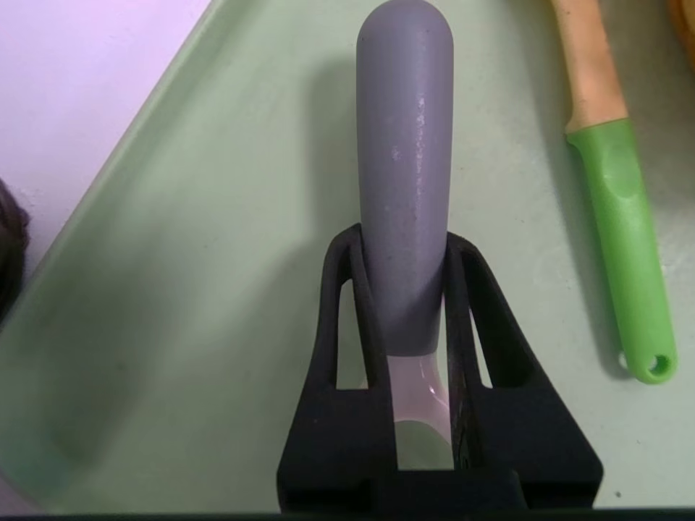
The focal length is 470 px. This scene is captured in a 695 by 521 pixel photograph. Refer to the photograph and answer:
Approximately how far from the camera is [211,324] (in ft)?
0.469

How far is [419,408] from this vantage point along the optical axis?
0.160 m

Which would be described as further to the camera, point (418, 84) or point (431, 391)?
point (431, 391)

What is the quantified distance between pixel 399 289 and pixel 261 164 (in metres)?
0.056

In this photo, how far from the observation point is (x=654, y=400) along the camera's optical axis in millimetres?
139

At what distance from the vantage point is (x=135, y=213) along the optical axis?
0.468ft

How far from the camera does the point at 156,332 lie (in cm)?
14.4

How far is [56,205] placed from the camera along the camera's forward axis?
14.6cm

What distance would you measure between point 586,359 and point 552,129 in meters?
0.071

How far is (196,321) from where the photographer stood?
0.470 ft

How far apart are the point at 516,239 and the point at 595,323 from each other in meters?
0.036

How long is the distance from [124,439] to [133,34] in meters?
0.124

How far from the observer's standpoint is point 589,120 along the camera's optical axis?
126 mm

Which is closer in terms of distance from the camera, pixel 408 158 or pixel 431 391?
pixel 408 158

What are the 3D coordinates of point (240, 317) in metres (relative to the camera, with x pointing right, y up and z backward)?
(-0.032, -0.017, -0.143)

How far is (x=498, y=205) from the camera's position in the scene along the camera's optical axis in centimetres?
14.0

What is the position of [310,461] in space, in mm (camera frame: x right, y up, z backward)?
(-7, -37, -86)

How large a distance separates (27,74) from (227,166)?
0.068 meters

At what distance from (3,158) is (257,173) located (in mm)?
79

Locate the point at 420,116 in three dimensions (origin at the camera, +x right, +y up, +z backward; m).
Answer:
(0.021, 0.041, -0.131)
